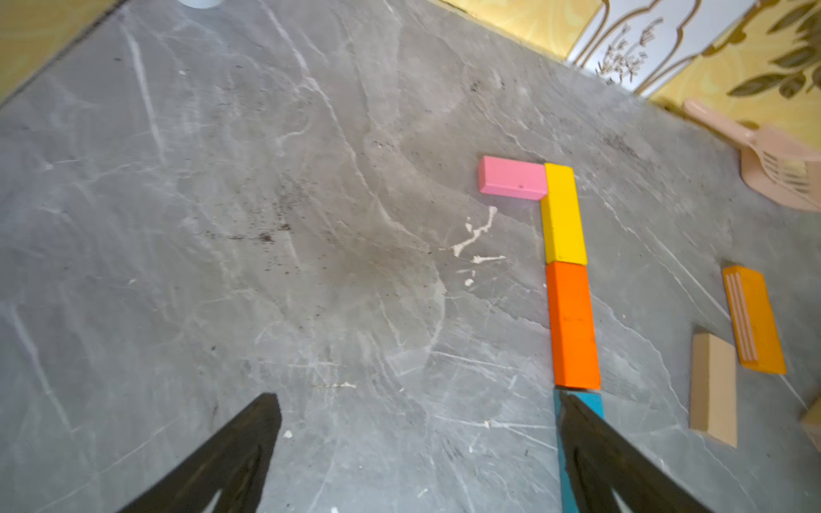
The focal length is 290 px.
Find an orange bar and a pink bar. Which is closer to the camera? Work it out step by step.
Orange bar: at (574, 355), depth ≈ 21.6 cm
Pink bar: at (514, 178), depth ≈ 25.6 cm
Compare the depths: 21.6 < 25.6
Answer: orange bar
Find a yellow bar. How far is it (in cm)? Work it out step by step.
Location: (560, 204)
Endpoints: (556, 165), (566, 262)
Size in pixels = √((566 - 556)² + (262 - 165)²) = 98 px
True size ≈ 8.9 cm
Depth = focal length × true size / size in pixels = 290 × 8.9 / 98 = 26.3 cm
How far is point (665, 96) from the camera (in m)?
0.375
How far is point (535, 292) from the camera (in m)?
0.241
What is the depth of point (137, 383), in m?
0.173
